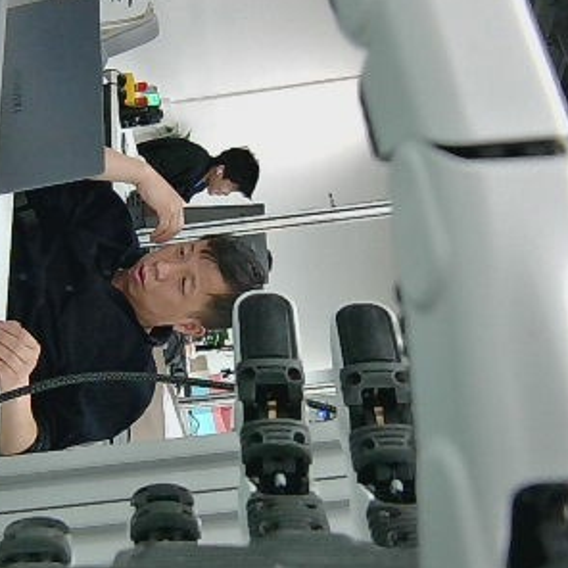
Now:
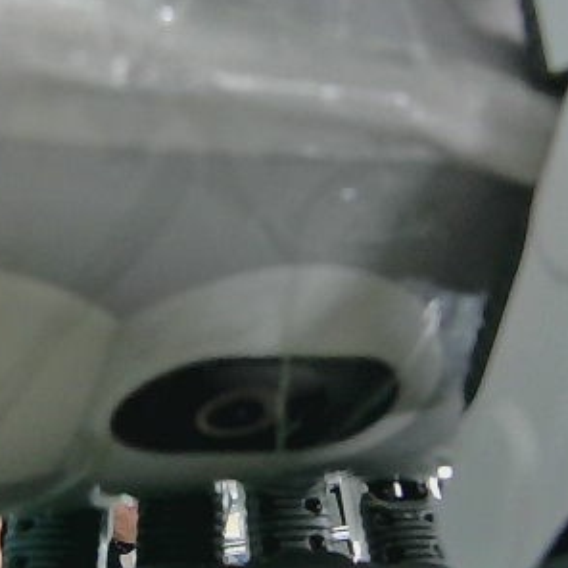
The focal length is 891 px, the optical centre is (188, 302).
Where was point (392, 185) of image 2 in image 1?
out of view
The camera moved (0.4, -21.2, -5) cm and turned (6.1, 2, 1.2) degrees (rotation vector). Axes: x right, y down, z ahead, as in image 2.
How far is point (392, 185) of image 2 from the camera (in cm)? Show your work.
In image 1: out of view, so can't triangulate
Depth ≈ 12.9 cm
